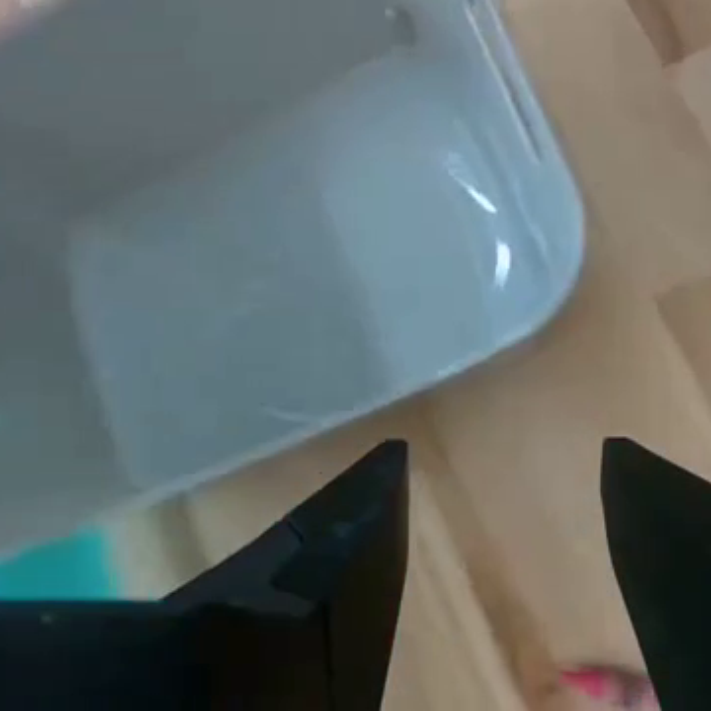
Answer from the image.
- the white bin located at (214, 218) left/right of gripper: left
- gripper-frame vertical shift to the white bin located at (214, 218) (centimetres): up by 2.3
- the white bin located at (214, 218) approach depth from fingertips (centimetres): 15.7
